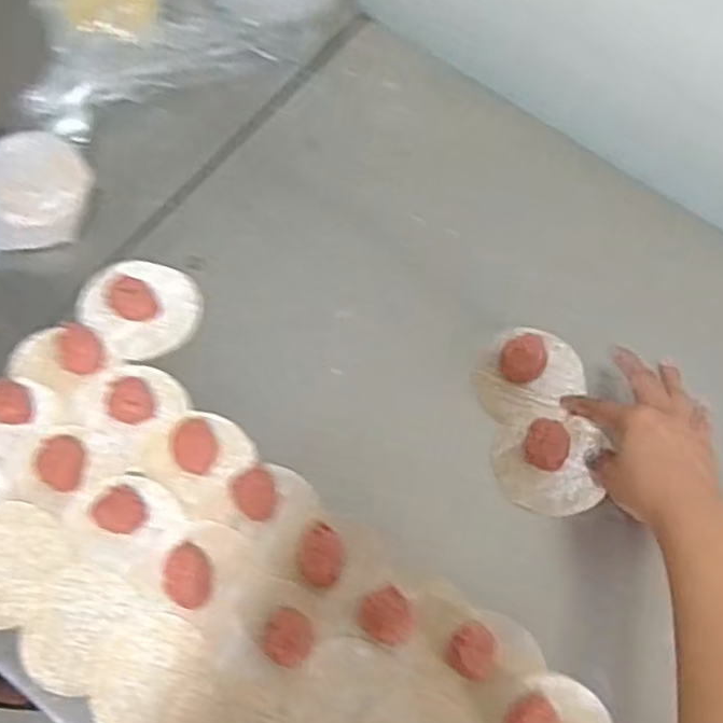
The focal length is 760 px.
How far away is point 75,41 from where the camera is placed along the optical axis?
2.222 ft

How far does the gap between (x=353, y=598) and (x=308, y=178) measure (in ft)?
1.165

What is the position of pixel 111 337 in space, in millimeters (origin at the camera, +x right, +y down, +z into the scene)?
(-192, -13, 595)

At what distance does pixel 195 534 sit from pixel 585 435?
0.963 feet

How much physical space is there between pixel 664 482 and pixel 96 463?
0.383 m

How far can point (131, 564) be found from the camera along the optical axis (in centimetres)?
51.5

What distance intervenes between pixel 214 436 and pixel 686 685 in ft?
1.142

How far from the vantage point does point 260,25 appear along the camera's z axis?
70.0 centimetres

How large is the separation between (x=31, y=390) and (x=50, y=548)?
0.402 ft

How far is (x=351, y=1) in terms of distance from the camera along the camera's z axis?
0.755 m

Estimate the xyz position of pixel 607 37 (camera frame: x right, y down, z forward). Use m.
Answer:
(0.259, -0.330, 0.867)

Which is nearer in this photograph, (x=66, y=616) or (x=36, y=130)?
(x=66, y=616)

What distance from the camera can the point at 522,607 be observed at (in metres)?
0.586

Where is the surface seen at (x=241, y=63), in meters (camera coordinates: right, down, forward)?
(-0.102, -0.246, 0.704)

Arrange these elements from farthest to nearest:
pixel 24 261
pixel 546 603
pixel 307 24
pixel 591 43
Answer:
1. pixel 591 43
2. pixel 307 24
3. pixel 24 261
4. pixel 546 603

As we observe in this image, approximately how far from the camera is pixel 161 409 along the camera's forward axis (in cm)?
57.1

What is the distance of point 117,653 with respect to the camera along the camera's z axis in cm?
48.7

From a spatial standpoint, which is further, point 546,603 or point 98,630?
point 546,603

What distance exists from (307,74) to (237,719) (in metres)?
0.548

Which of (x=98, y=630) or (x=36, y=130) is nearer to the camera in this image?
(x=98, y=630)

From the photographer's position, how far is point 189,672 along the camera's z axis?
1.573 ft

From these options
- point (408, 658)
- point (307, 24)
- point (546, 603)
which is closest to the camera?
point (408, 658)

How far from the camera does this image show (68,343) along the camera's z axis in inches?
23.06
